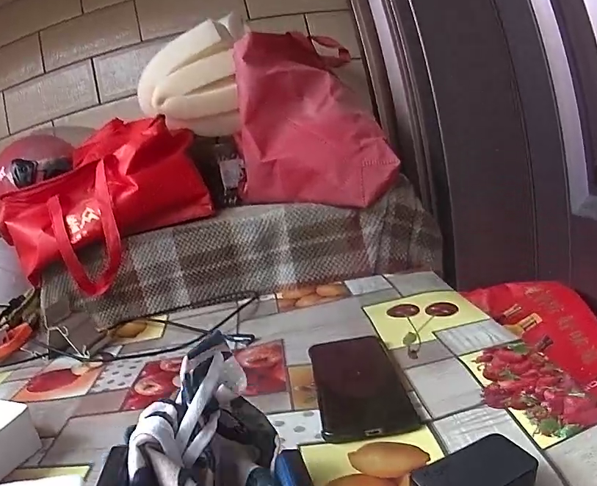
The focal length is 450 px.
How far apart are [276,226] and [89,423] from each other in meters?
0.47

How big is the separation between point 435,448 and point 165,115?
761 millimetres

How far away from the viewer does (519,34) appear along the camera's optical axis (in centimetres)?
67.4

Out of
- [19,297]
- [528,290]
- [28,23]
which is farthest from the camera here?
[28,23]

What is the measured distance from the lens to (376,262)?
73.0cm

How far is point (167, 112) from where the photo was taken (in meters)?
0.83

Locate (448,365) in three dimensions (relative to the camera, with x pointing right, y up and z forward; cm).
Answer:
(13.7, -10.2, 38.1)

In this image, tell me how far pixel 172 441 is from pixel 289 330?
424mm

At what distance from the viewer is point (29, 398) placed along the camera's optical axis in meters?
0.42

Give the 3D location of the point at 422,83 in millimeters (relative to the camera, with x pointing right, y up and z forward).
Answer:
(236, 300, 785)

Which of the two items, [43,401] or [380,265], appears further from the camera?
[380,265]

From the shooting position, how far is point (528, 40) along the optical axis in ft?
2.14

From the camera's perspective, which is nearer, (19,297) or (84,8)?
(19,297)

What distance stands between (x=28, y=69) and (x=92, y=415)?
1.05 meters

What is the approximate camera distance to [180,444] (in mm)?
100

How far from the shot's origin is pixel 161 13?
1030 millimetres

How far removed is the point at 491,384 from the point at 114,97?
105.4 cm

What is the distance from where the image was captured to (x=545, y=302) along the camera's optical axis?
0.65 meters

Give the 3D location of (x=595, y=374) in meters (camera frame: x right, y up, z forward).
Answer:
(0.396, -0.138, 0.481)

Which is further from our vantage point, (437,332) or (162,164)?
(162,164)

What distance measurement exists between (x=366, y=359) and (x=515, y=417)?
159mm

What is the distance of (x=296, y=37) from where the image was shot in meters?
0.85

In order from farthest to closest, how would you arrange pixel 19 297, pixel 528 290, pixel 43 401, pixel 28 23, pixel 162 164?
pixel 28 23 > pixel 19 297 > pixel 162 164 > pixel 528 290 > pixel 43 401
